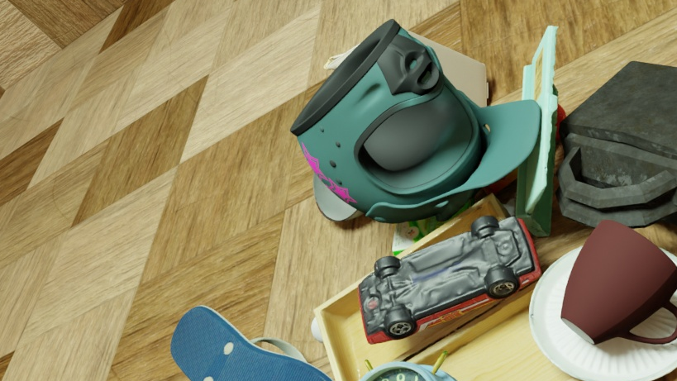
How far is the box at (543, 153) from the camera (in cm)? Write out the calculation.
Edges: (549, 25), (537, 237)
Real span ≈ 22.6 cm
Apparent span = √((549 - 537)² + (237 - 25)²) = 212 px
Focal length ≈ 760 px
Distance = focal length × real span / apparent span = 760 × 22.6 / 212 = 81.0 cm
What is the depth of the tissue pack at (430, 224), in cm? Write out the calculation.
Edges: (391, 250), (473, 196)
Real span ≈ 11.9 cm
Apparent span = √((473 - 391)² + (250 - 196)²) = 98 px
Distance = focal length × real span / apparent span = 760 × 11.9 / 98 = 92.3 cm
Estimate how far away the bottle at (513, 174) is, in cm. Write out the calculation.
Edges: (564, 109), (488, 193)
Real span ≈ 13.8 cm
Apparent span = √((564 - 488)² + (193 - 109)²) = 113 px
Distance = focal length × real span / apparent span = 760 × 13.8 / 113 = 92.8 cm
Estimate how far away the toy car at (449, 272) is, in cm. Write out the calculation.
Edges: (360, 310), (533, 241)
Real span ≈ 18.6 cm
Apparent span = √((533 - 360)² + (310 - 241)²) = 186 px
Distance = focal length × real span / apparent span = 760 × 18.6 / 186 = 76.0 cm
